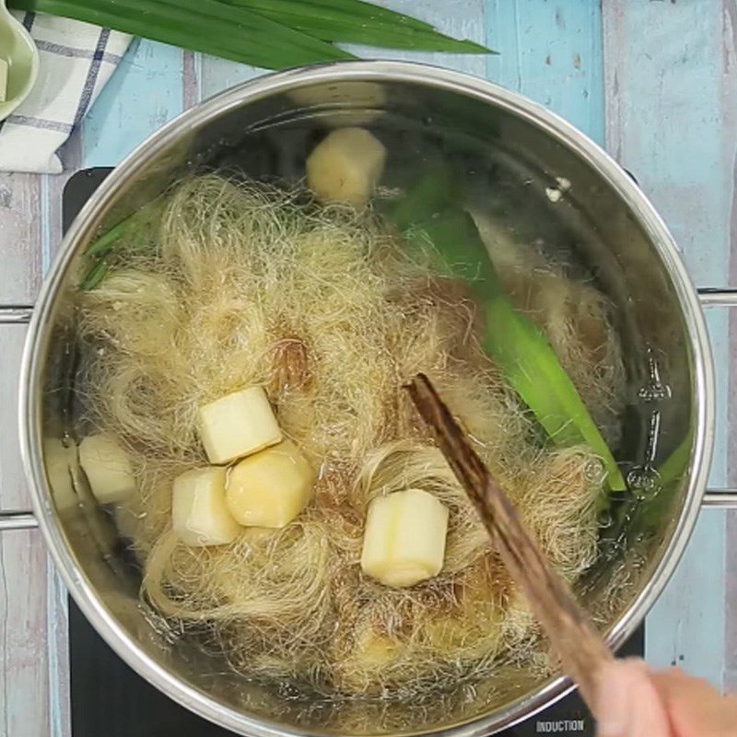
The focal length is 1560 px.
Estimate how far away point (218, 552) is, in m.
0.68
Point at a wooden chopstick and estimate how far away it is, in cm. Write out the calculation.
Position in the image: (520, 548)
Endpoints: (417, 374), (594, 714)
Size in pixels = √((594 - 417)² + (714 - 374)²) = 383 px
Physical size ≈ 13.1 cm
Depth = focal length × physical size / size in pixels = 1560 × 13.1 / 383 = 53.4 cm
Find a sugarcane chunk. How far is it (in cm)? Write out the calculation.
Position in the image: (404, 538)
Endpoints: (387, 585), (421, 490)
Size in pixels = √((421 - 387)² + (585 - 490)²) = 101 px
Physical size ≈ 4.3 cm
Depth = focal length × physical size / size in pixels = 1560 × 4.3 / 101 = 66.4 cm
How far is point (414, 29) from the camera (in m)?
0.74
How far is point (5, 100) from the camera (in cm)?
72.3
